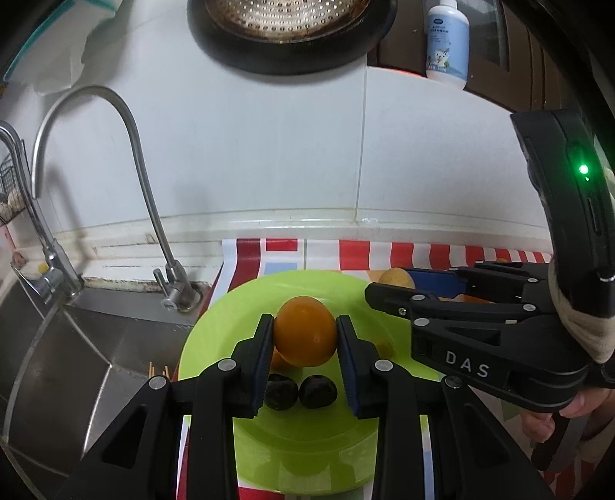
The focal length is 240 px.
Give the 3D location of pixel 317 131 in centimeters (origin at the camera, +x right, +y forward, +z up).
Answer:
(1.5, 24.1, 14.8)

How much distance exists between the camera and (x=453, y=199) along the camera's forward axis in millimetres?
287

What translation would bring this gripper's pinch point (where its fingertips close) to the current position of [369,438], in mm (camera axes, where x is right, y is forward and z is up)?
(47, 1, -93)

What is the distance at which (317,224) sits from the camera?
304 millimetres

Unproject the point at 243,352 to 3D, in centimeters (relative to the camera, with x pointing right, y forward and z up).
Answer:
(-2.4, 8.4, -3.5)

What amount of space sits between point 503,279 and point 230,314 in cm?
23.1

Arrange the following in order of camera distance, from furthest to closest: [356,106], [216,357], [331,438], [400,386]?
[356,106]
[216,357]
[331,438]
[400,386]

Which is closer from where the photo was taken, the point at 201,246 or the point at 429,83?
the point at 429,83

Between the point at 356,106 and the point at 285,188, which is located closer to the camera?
the point at 356,106

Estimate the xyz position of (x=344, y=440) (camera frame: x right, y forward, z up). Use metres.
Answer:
(0.029, 0.134, -0.130)

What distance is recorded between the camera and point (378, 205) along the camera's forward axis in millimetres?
299

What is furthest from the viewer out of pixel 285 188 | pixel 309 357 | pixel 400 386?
pixel 285 188

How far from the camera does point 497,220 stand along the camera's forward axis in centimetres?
30.3

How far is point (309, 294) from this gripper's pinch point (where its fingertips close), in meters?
0.12

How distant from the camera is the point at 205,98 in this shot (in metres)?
0.21

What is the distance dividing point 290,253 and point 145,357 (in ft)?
0.74

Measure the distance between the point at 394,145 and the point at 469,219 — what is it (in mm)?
179

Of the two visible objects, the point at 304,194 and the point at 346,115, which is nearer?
the point at 346,115

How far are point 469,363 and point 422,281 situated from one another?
0.326 ft

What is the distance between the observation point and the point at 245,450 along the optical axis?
0.12 metres

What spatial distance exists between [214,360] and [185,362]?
0.03 metres

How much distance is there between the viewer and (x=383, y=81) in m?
0.20

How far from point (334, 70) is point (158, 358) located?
0.37m

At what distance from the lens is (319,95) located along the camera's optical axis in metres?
0.21

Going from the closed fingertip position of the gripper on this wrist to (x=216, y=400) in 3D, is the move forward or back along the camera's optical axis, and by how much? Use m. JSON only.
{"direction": "back", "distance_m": 0.075}

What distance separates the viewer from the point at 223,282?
0.28 meters

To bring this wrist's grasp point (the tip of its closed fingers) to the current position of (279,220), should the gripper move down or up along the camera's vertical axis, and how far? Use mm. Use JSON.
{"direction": "up", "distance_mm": 89}
